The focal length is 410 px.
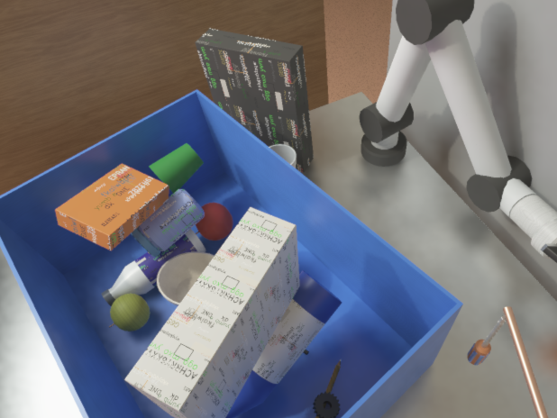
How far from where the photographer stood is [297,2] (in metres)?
1.107

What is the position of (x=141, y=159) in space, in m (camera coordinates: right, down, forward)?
(-0.257, -0.093, 0.807)

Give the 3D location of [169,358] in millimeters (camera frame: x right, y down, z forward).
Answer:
(-101, 140, 389)

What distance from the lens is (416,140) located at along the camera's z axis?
1071mm

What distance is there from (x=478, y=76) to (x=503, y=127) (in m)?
0.164

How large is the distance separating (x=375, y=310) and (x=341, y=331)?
2.71 inches

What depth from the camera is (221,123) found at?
2.583ft

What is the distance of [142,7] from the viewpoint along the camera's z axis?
0.983 meters

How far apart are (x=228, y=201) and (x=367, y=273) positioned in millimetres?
387

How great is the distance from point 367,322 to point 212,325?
14.50 inches

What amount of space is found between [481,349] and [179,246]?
0.531 metres

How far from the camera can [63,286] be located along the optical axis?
77.7 centimetres

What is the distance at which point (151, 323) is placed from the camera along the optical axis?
752 mm

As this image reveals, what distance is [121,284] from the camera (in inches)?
29.66

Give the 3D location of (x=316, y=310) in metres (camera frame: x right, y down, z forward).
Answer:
(0.054, 0.143, 0.575)

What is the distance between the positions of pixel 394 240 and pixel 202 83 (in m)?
0.701

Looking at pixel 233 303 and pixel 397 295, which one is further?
pixel 397 295

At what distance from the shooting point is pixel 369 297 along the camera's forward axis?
0.681m

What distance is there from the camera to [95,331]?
75.2cm
